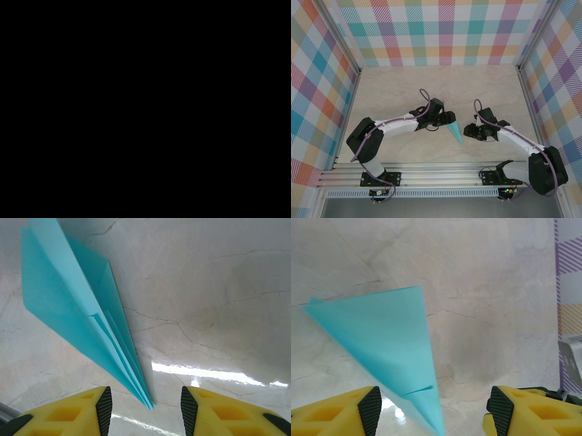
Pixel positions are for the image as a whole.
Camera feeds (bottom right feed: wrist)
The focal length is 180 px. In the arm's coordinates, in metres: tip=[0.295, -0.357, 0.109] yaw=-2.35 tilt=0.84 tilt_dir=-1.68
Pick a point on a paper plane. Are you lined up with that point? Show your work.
Paper plane: pixel (382, 336)
Going straight down, the gripper lands at: (368, 368)
Error right in the picture: about 0.010 m
Error up in the picture: about 0.030 m
Picture right, in the arm's axes = (cos(yaw), sin(yaw)) = (cos(-2.35), sin(-2.35)) = (-0.703, -0.711)
Picture up, in the arm's axes = (-sin(yaw), cos(yaw)) = (0.711, -0.703)
Move = error right * picture right + error up * picture up = 0.010 * (-0.703, -0.711) + 0.030 * (0.711, -0.703) = (0.014, -0.028) m
Goal = tip + move = (0.295, -0.357) + (0.014, -0.028) = (0.309, -0.385) m
Length of the move = sqrt(0.014^2 + (-0.028)^2) = 0.031 m
Lined up (within 0.02 m)? 0.031 >= 0.02, so no
